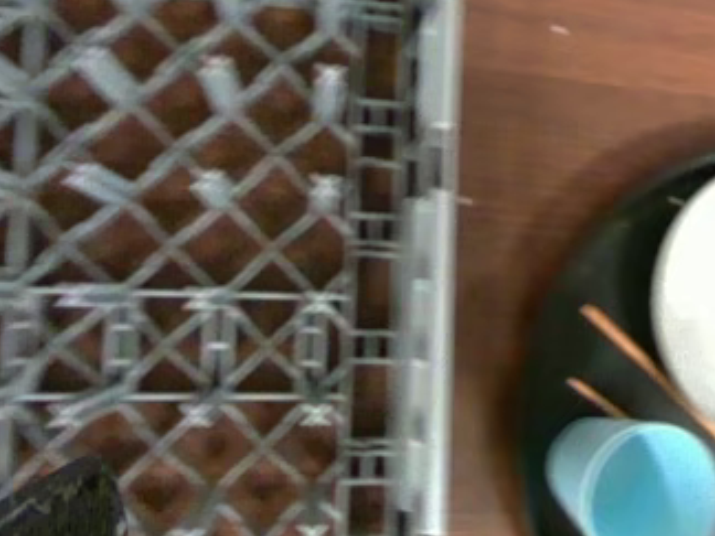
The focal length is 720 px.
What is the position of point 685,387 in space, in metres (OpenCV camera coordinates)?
(0.202, 0.074, 0.421)

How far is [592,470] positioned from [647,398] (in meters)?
0.109

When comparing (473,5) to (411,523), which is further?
(473,5)

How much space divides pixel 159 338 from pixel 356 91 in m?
0.177

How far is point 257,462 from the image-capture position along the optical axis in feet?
1.371

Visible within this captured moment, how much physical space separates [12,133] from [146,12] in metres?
0.099

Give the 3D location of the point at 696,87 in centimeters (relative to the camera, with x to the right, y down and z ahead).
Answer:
(22.8, -12.2, 45.1)

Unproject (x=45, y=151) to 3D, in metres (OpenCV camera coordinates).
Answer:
(-0.168, -0.065, 0.421)

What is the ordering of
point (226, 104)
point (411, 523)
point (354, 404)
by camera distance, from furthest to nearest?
point (354, 404), point (226, 104), point (411, 523)

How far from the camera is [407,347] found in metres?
0.380

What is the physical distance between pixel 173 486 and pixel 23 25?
0.878 ft

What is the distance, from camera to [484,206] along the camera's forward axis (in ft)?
1.444

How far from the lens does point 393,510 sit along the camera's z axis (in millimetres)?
403

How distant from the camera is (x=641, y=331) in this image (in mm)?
436

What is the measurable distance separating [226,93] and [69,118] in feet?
0.346

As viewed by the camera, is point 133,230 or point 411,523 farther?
point 133,230

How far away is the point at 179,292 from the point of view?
412 millimetres

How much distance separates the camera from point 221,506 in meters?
0.412

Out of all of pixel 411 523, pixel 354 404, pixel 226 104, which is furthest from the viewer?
pixel 354 404

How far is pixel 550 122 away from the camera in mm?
445

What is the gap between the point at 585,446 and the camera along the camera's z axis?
381 mm

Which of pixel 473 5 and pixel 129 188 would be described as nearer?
pixel 129 188

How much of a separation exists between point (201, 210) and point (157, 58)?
0.300 feet
